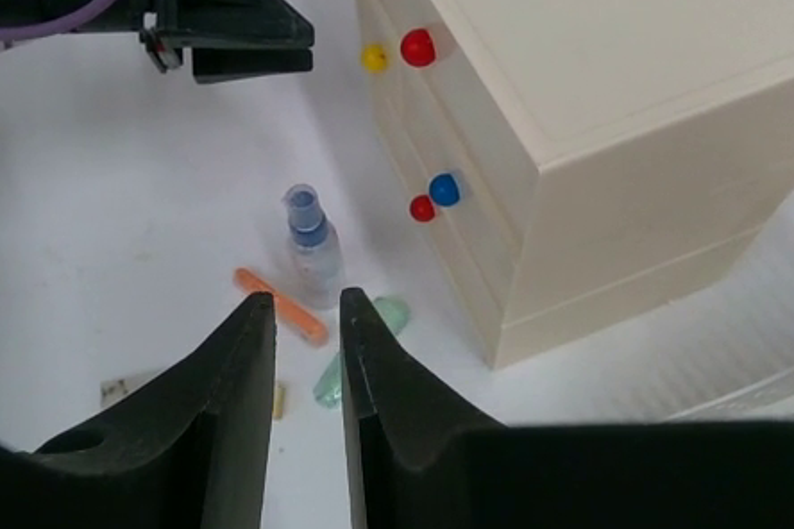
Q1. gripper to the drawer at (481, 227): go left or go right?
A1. right

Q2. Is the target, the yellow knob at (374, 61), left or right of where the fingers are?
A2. right

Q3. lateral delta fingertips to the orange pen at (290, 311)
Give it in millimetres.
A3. left 23 mm

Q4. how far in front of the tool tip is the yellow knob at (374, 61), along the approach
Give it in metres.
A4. about 0.287 m

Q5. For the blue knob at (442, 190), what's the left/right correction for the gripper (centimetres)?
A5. right 6.8 cm

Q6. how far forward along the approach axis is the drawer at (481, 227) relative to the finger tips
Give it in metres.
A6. about 0.154 m

